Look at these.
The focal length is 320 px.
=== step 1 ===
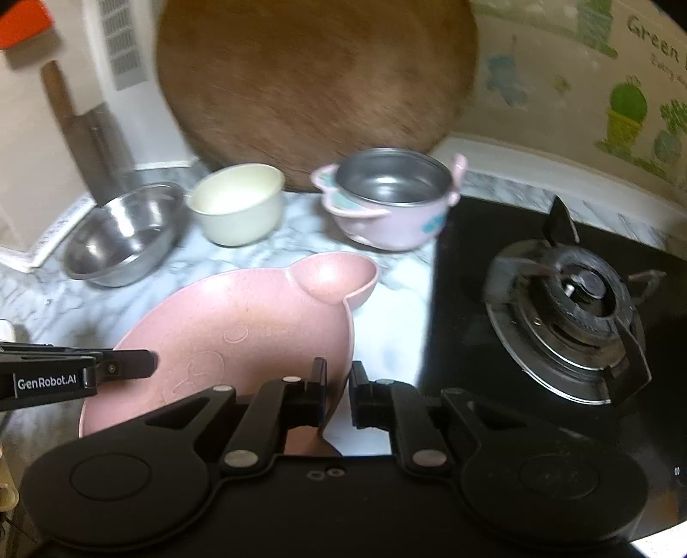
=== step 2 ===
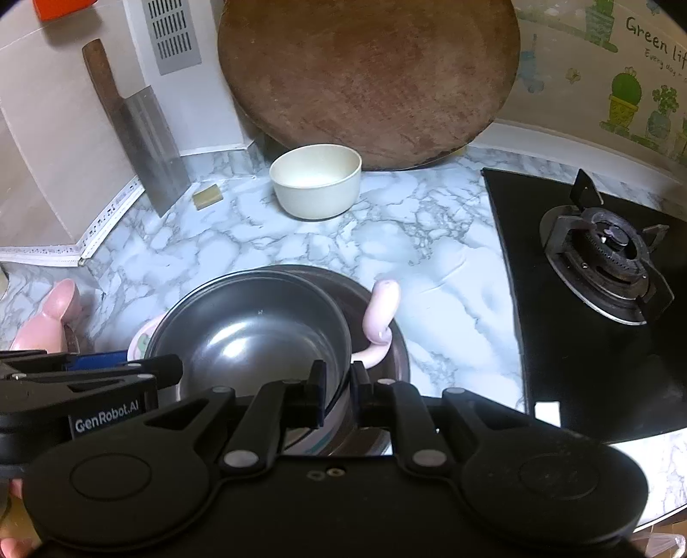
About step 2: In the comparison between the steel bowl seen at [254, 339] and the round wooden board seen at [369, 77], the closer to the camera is the steel bowl.
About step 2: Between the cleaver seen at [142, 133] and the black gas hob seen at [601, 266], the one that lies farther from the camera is the cleaver.
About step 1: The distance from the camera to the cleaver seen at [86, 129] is 31.9 cm.
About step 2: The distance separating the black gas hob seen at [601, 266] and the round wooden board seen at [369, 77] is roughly 36.0 cm.
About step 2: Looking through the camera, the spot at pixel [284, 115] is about 38.8 cm away.
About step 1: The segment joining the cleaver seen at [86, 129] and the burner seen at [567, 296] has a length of 63.3 cm.
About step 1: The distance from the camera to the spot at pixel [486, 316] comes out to 26.9 cm.
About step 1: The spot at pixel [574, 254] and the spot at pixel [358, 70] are 29.6 cm apart.
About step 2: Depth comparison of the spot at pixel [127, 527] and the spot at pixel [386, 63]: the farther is the spot at pixel [386, 63].
